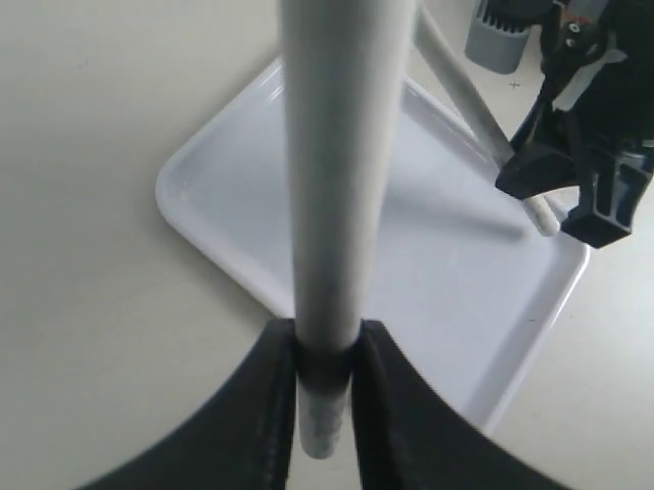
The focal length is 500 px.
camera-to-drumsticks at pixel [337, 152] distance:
64mm.
